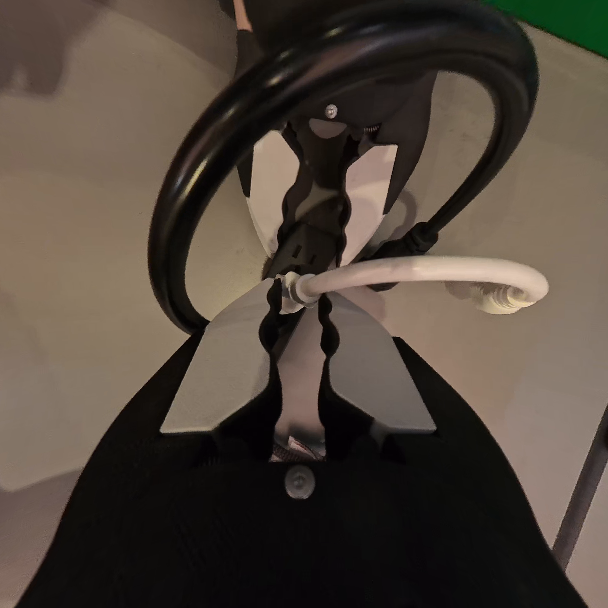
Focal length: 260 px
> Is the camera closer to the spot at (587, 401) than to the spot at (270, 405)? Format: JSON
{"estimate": false}
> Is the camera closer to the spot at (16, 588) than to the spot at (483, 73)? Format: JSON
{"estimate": false}
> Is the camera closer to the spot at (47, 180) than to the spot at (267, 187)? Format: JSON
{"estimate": false}
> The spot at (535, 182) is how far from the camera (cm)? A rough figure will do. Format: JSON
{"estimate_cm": 22}
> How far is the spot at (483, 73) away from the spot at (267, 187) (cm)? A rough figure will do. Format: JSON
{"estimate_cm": 12}
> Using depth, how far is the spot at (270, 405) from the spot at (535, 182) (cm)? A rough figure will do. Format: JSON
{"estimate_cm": 29}
